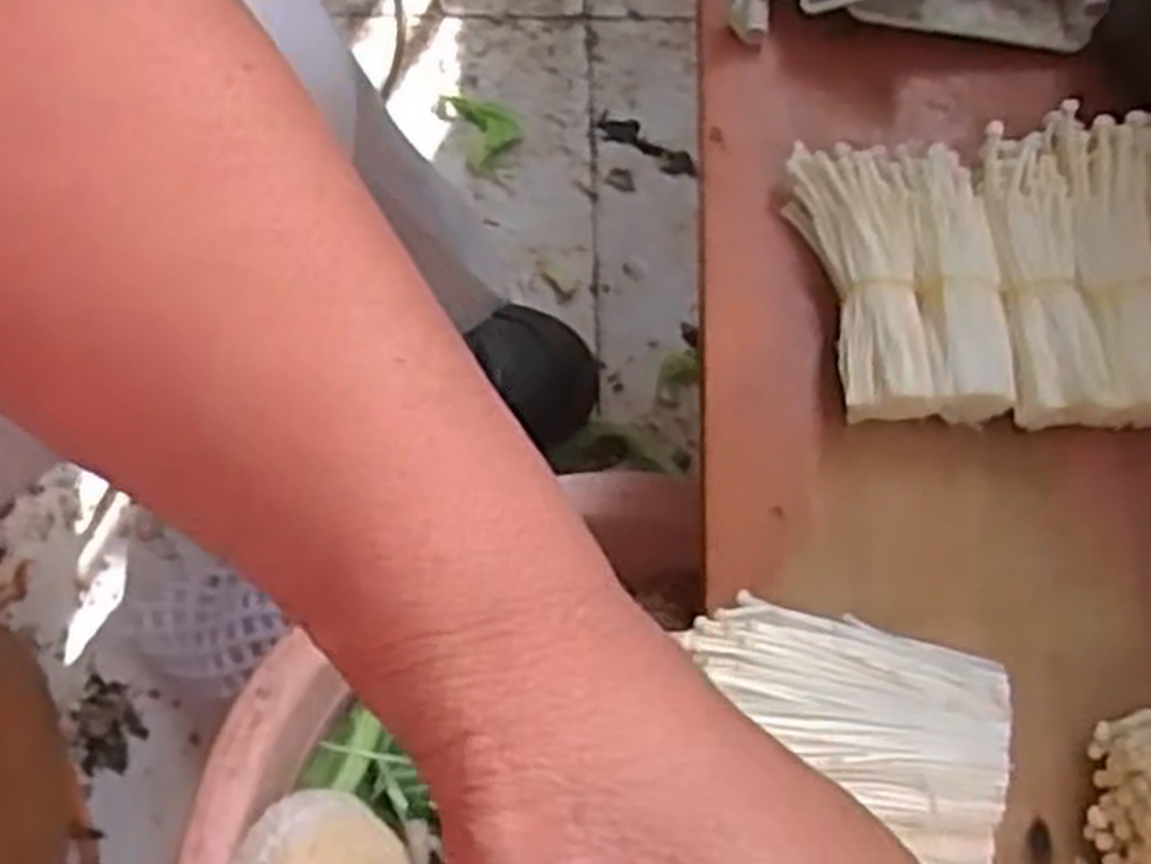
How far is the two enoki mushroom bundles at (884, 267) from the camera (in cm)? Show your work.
Edge pixels: (877, 146), (948, 423)
Actual span ≈ 11.1 cm
Span in pixels = sqrt((948 - 877)^2 + (423 - 146)^2) = 286 px
Focal length ≈ 1170 px
Distance from the camera = focal length * actual span / span in pixels = 1170 * 11.1 / 286 = 45.4 cm
